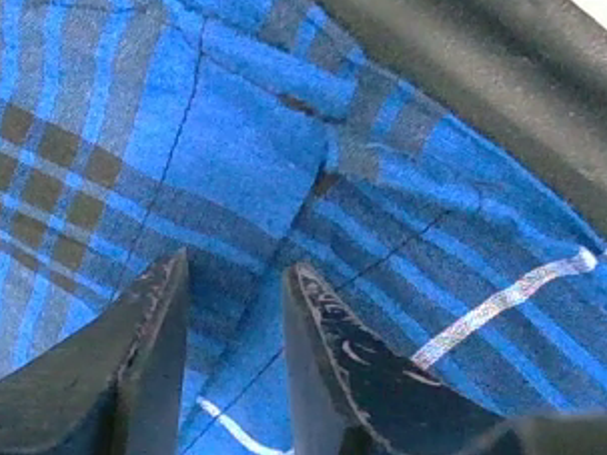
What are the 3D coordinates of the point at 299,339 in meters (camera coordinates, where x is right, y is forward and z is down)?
(-0.001, 0.115, 0.016)

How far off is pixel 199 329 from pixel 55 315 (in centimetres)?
3.2

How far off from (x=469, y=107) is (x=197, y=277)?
6.2 cm

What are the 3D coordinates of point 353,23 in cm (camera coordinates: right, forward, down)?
(0.8, 12.2, -3.2)

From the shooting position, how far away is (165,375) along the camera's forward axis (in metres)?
0.12

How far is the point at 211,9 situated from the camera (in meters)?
0.12

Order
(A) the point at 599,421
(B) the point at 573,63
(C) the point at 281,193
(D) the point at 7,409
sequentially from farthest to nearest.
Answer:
1. (C) the point at 281,193
2. (B) the point at 573,63
3. (D) the point at 7,409
4. (A) the point at 599,421

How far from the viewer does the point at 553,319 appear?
0.14 meters

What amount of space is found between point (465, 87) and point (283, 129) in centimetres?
3.1

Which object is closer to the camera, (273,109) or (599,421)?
(599,421)

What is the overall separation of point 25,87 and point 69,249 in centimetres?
3.5

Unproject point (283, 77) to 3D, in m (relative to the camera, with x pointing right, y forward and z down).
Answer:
(-0.003, 0.124, -0.024)

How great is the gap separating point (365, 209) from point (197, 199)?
31 mm

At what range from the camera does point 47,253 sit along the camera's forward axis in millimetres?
157

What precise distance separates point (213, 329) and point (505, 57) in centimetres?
7.9

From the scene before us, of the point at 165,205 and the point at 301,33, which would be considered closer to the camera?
the point at 301,33

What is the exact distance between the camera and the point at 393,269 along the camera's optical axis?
0.15 m

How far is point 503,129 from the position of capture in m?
0.13

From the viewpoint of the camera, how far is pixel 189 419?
17.7cm

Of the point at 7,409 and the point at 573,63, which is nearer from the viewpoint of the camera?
the point at 7,409

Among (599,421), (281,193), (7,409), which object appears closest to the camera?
(599,421)

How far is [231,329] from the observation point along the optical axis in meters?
0.16

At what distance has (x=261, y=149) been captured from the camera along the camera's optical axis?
0.14 metres
